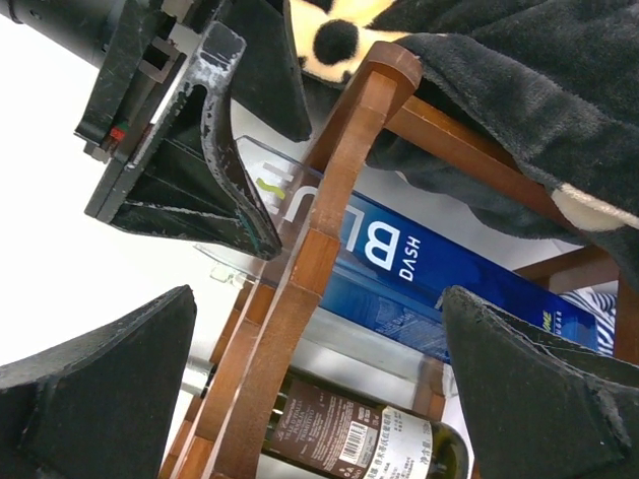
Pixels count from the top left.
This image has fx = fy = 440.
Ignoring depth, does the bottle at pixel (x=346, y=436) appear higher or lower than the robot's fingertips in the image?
Lower

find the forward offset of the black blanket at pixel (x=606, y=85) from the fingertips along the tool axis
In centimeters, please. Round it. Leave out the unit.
11

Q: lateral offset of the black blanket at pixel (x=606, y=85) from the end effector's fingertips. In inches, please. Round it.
right by 6

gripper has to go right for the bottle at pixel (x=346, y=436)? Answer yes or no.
Yes

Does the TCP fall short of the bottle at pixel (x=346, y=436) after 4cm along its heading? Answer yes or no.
No

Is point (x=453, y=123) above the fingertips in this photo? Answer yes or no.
Yes

